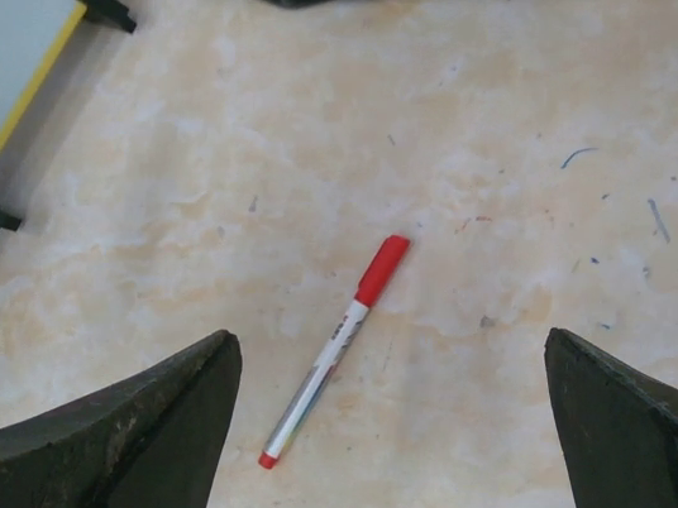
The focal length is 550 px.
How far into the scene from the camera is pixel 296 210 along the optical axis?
32.9 centimetres

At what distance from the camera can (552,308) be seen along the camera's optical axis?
0.887 feet

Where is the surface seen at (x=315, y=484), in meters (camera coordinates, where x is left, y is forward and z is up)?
(0.012, 0.287, -0.121)

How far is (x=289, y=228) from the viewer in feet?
1.08

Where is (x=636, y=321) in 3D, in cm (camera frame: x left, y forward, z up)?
(-14.8, 25.6, -3.4)

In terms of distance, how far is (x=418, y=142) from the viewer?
316 mm

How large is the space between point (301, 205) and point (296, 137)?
0.04m

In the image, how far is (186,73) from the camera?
379mm

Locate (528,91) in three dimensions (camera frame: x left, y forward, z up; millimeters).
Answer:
(-108, 302, 93)

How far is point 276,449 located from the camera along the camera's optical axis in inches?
11.37

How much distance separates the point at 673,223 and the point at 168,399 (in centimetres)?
25.8

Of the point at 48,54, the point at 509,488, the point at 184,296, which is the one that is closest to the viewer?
the point at 509,488

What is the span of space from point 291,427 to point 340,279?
0.08 metres

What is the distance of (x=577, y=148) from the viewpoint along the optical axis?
0.938ft

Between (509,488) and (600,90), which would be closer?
(509,488)

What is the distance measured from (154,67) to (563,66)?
267 mm

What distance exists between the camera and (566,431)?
0.412 feet

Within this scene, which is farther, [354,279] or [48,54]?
[48,54]

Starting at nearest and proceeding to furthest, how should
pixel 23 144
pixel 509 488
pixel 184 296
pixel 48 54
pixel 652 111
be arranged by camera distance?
1. pixel 509 488
2. pixel 652 111
3. pixel 184 296
4. pixel 48 54
5. pixel 23 144

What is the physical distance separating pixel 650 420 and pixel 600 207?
21.8 cm

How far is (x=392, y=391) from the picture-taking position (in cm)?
28.6

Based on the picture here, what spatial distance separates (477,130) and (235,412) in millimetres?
209
